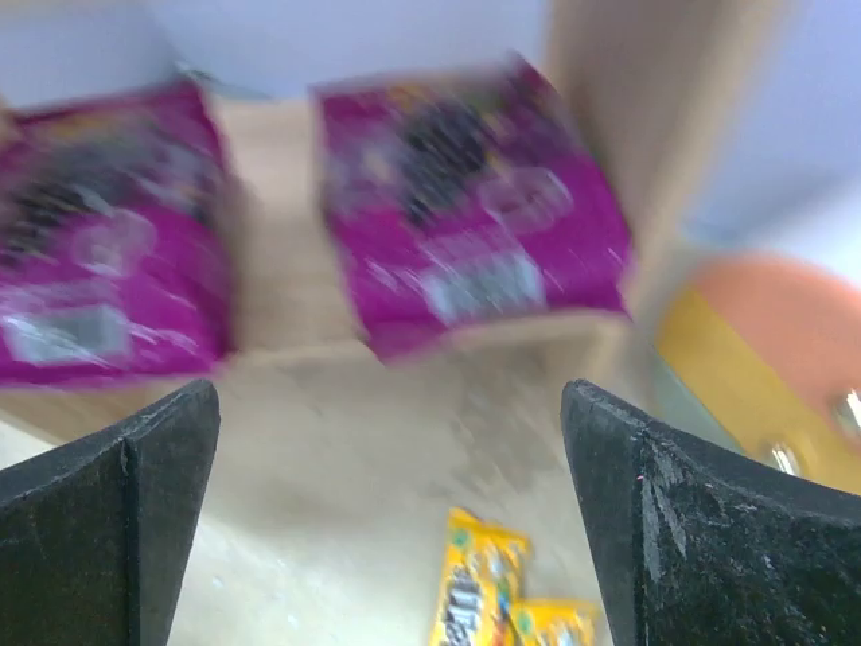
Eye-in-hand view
(1) Camera's-eye view: which sideways move, right or left, would carry the gripper clear of the packet at pixel 486,548?
Solution: left
(2) Is the magenta bag at pixel 89,303 farther from the left or right edge of the photo?
Solution: right
